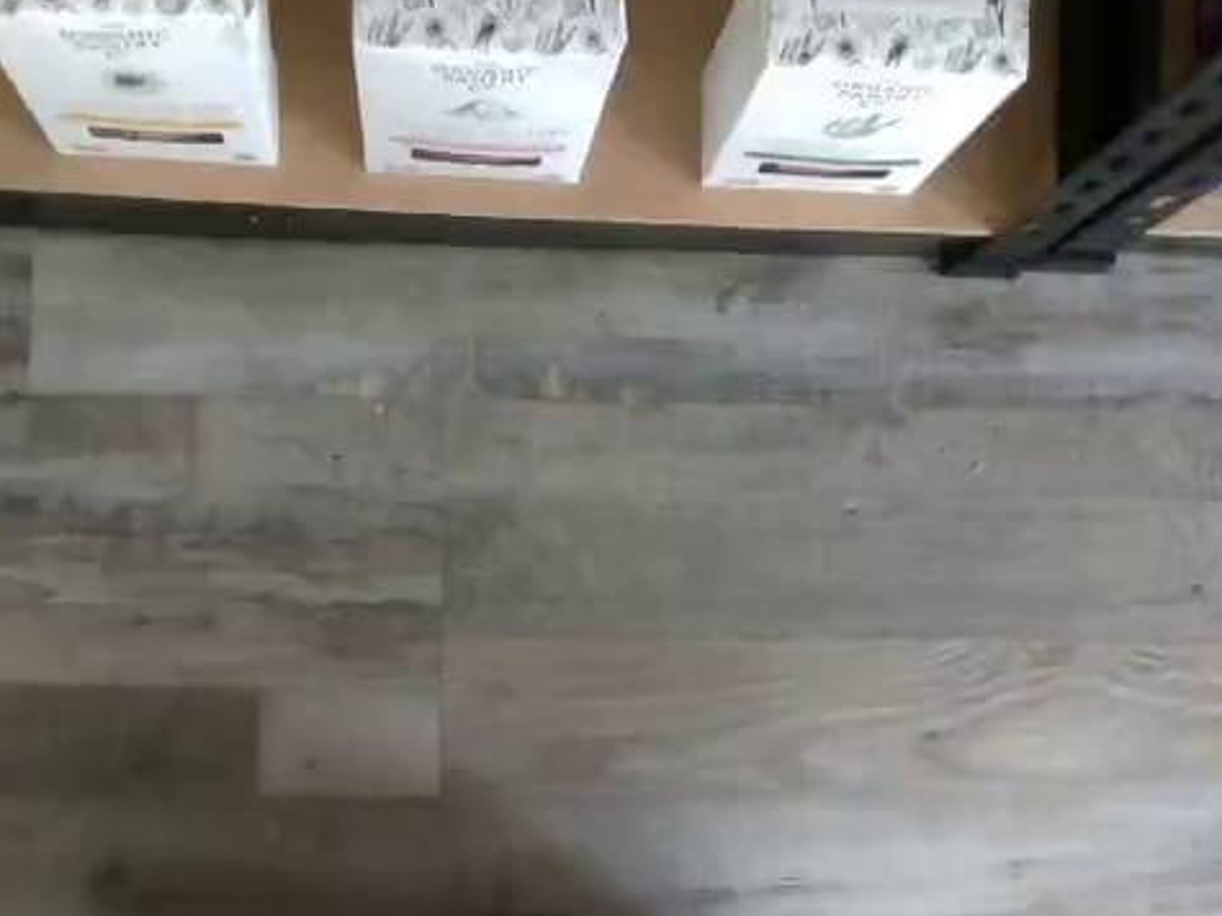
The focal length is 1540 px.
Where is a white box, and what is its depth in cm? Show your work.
Pixel: (487, 27)
Edge pixels: (356, 54), (621, 54)
Apparent size = 621 - 356 = 265 px
True size: about 12.0 cm
Distance from the camera = focal length * true size / apparent size = 1540 * 12.0 / 265 = 69.7 cm
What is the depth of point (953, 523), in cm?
96.3
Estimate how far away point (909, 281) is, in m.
0.971
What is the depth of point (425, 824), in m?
0.923
